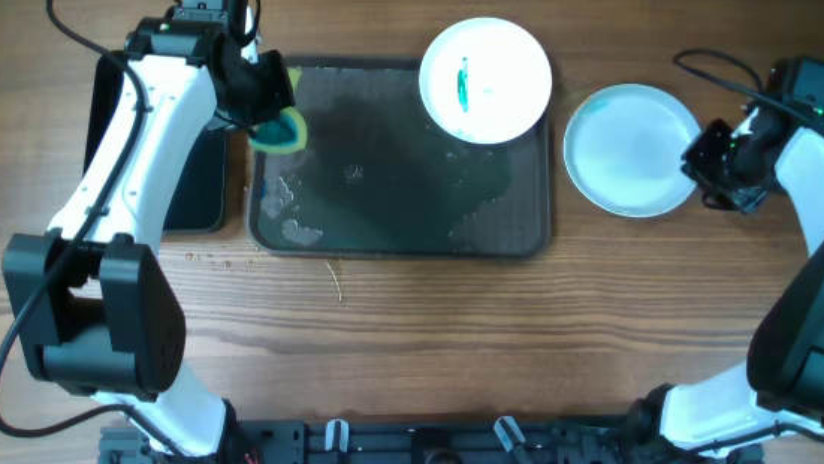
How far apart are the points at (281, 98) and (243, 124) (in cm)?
5.7
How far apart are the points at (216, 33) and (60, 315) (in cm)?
25.4
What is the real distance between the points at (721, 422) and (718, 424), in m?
0.006
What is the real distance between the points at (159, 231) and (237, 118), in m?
0.27
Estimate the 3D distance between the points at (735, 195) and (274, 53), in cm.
55.0
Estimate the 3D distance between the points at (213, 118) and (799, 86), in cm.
60.8
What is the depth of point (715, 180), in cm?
79.1
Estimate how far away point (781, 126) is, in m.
0.63
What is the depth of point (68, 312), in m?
0.48
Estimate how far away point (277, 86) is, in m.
0.74
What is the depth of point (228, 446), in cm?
69.6
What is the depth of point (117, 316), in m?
0.44
